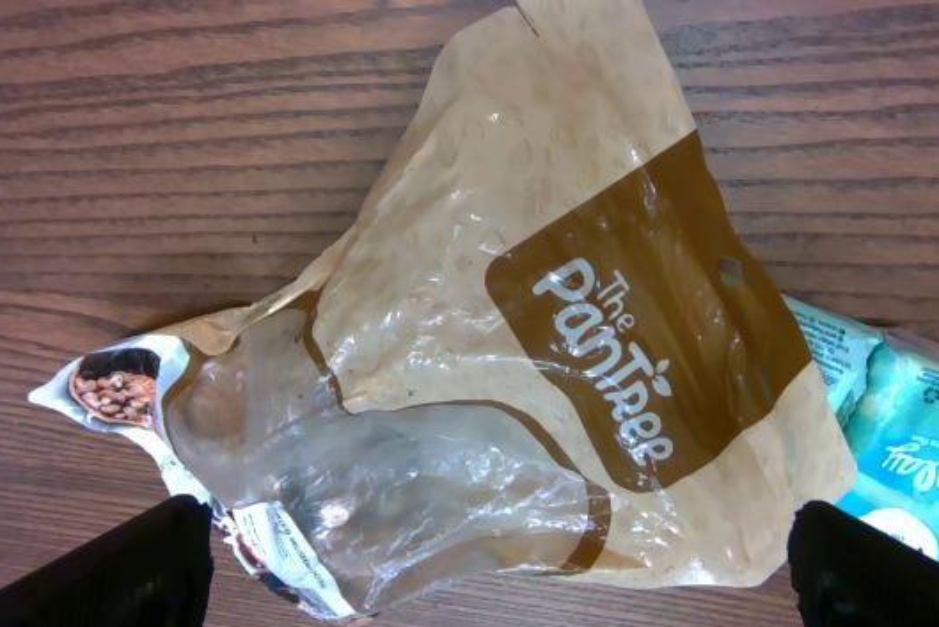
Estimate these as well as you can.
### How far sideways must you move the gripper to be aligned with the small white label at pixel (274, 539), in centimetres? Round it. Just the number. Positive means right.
-8

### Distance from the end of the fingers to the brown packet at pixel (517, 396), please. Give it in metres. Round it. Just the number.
0.05

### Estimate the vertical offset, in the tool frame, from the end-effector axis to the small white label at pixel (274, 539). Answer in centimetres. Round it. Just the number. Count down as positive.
7

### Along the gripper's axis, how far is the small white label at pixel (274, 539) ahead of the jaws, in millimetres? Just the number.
68

